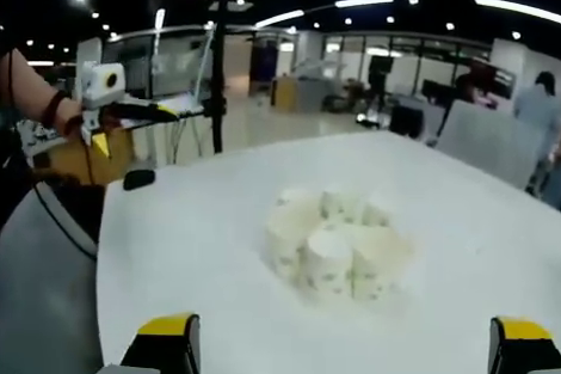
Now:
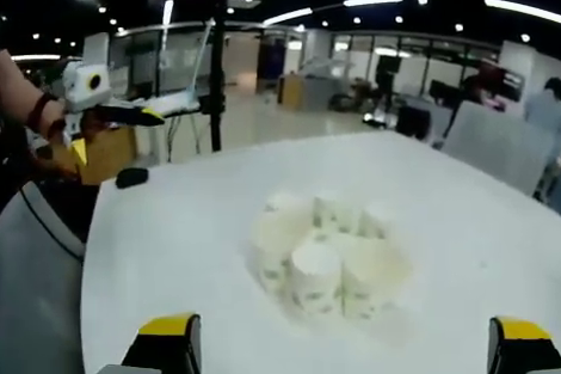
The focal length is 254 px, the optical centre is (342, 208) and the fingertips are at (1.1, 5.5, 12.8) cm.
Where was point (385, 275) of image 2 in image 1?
[390, 258]
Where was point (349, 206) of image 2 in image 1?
[355, 197]
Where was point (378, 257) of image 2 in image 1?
[382, 243]
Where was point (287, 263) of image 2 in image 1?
[302, 249]
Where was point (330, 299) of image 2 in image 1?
[341, 281]
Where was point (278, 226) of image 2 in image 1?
[290, 218]
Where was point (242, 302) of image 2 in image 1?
[258, 289]
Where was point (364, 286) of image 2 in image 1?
[372, 267]
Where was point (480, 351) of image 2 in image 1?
[480, 345]
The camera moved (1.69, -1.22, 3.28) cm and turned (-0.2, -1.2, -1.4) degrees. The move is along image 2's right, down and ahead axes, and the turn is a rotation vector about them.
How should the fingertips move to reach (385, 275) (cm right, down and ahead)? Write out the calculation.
In image 1: (390, 258)
Lens distortion: too large to triangulate
Depth ≈ 25.7 cm
Right of the camera ≈ 4.6 cm
Down from the camera ≈ 7.1 cm
From the fingertips = (right, down, depth) - fingertips = (4.6, 7.1, 25.7) - (1.1, 5.5, 12.8) = (3.5, 1.6, 12.9) cm
Between the fingers? no
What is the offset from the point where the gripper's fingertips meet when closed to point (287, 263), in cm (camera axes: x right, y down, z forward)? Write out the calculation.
In image 1: (302, 249)
Lens distortion: too large to triangulate
Depth ≈ 26.5 cm
Right of the camera ≈ -5.9 cm
Down from the camera ≈ 6.0 cm
From the fingertips = (right, down, depth) - fingertips = (-5.9, 6.0, 26.5) - (1.1, 5.5, 12.8) = (-7.0, 0.5, 13.7) cm
Between the fingers? no
